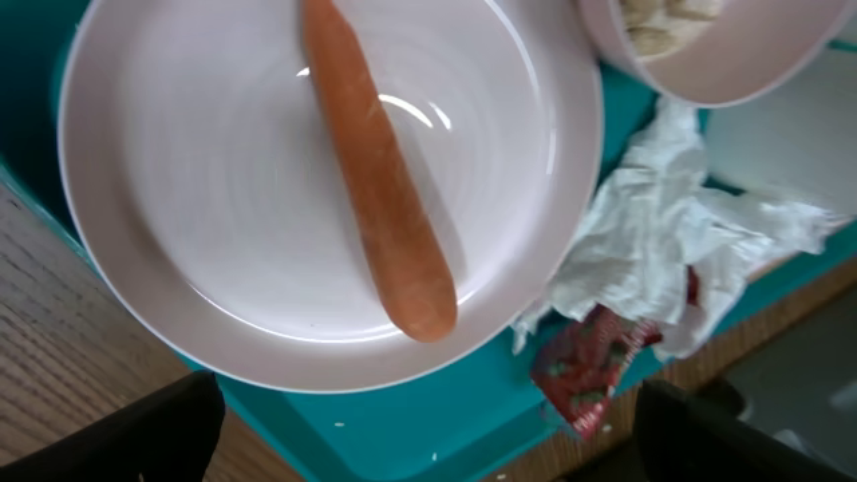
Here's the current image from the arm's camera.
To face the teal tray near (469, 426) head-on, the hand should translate 1 in right and 6 in down.
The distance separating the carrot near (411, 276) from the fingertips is 3 in.
